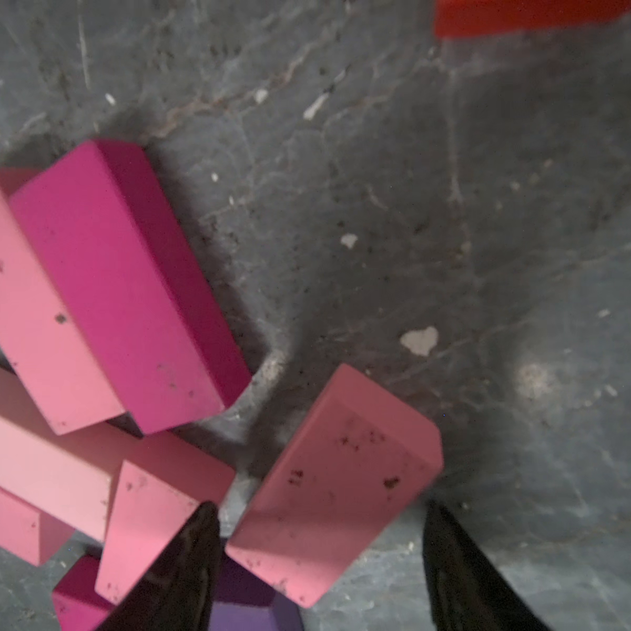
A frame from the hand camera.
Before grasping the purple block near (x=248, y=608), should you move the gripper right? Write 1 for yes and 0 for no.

0

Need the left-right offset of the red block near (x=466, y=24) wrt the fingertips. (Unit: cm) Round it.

From here, 2 cm to the right.

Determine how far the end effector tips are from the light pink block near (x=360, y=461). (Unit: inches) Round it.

That's about 1 in.

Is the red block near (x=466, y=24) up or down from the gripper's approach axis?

Move the gripper up.

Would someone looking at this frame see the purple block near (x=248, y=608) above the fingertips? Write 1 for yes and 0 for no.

0.

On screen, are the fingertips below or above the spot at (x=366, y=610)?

In the image, the fingertips are above the spot at (x=366, y=610).

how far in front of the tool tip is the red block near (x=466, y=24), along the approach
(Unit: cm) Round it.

1 cm ahead.

